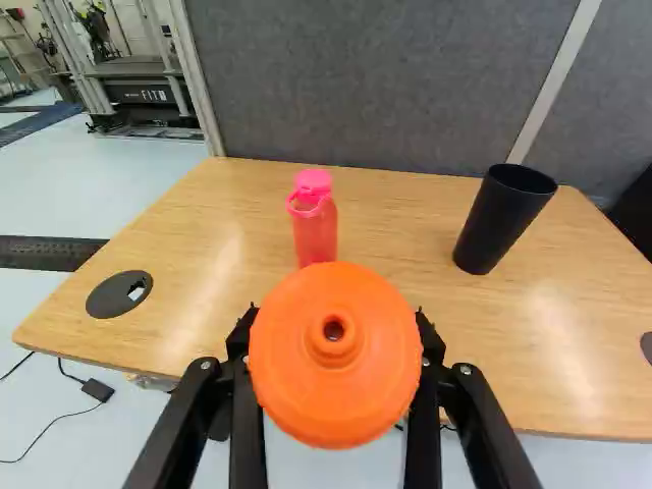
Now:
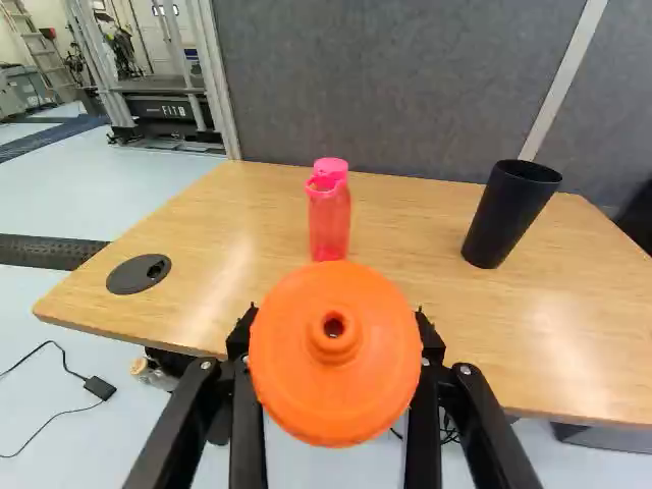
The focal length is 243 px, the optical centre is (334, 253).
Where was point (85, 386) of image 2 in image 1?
[82, 389]
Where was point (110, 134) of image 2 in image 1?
[89, 123]
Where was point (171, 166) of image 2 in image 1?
[155, 155]
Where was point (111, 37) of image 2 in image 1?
[84, 15]
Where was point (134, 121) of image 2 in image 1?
[114, 108]
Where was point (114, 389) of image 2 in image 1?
[112, 391]
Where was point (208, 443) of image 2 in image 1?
[208, 440]
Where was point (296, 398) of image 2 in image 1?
moved
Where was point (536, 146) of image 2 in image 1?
[531, 137]
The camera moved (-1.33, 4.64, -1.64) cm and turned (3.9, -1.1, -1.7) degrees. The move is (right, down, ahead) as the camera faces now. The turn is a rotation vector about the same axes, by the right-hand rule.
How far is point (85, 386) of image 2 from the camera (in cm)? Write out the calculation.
Match in image 1: (82, 389)
Lens distortion: too large to triangulate
Depth by eye ~ 88.0 cm
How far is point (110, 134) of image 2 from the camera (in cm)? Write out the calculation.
Match in image 1: (89, 123)
Lens distortion: too large to triangulate
Depth by eye ~ 309.9 cm
